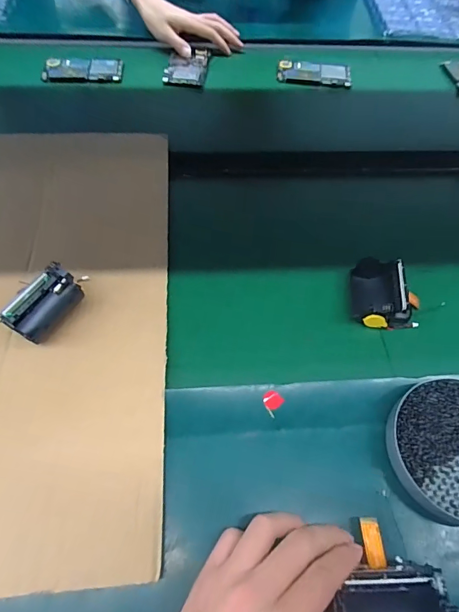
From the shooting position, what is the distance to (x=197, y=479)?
325 mm

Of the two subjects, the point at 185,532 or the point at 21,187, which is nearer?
the point at 185,532

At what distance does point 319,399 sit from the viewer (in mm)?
358

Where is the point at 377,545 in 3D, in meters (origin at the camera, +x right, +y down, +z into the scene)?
(0.107, 0.172, 0.287)

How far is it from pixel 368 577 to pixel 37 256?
418 millimetres

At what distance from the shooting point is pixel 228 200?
48.6cm

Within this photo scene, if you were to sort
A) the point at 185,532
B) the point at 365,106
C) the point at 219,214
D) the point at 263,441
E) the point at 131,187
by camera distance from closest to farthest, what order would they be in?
the point at 185,532 → the point at 263,441 → the point at 219,214 → the point at 131,187 → the point at 365,106

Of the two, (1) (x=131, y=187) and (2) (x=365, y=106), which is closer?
(1) (x=131, y=187)

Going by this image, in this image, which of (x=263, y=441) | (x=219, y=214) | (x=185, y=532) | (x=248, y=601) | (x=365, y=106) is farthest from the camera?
(x=365, y=106)

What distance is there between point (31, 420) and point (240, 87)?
0.578 meters

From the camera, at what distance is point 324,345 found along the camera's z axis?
39.7 cm

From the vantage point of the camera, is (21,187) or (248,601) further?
(21,187)

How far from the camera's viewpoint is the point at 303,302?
419 mm

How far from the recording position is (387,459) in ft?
1.095

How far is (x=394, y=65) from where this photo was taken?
2.295 feet

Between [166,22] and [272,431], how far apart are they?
2.229ft

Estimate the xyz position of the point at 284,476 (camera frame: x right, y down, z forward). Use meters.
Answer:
(0.046, 0.141, 0.331)

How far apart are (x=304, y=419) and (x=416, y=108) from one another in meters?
0.601

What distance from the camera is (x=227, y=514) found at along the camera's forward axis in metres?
0.319

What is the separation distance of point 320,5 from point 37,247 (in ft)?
2.867

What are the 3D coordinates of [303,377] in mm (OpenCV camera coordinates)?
(71, 69, 382)

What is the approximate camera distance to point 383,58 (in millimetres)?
711

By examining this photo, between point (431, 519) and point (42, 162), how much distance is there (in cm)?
55.8
